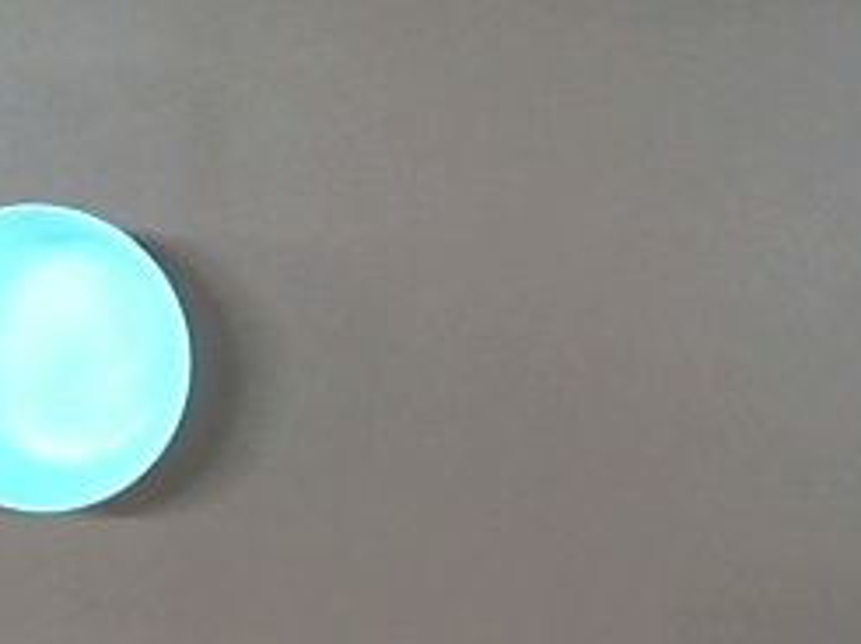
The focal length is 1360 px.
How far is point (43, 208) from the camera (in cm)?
52.2
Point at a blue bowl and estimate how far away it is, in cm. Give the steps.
Pixel: (40, 344)
Opposite edges: (40, 208), (40, 512)
Size in the image = 512 - 208 = 304 px
Actual size: about 12.1 cm
Distance = focal length * actual size / size in the image = 1360 * 12.1 / 304 = 54.1 cm
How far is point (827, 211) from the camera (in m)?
0.541
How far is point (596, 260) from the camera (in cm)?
55.0
